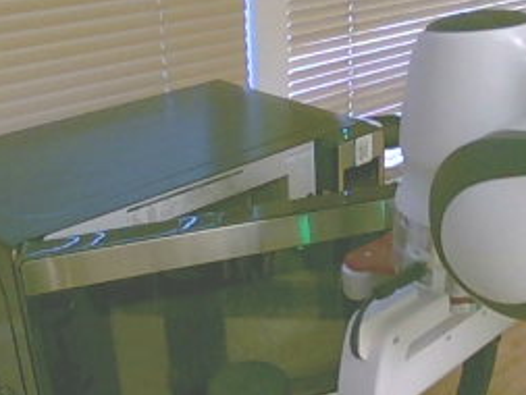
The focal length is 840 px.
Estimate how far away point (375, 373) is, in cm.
53.2
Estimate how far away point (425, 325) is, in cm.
55.2
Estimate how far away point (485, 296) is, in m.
0.424
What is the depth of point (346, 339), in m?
0.545
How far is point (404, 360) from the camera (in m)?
0.548
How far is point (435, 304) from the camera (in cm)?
55.4
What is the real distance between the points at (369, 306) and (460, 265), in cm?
11.8
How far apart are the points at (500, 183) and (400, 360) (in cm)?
18.4
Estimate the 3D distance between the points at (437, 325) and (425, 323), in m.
0.022
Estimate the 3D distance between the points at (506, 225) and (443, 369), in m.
0.219
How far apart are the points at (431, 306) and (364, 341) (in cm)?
5.3
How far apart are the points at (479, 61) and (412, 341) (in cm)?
18.9
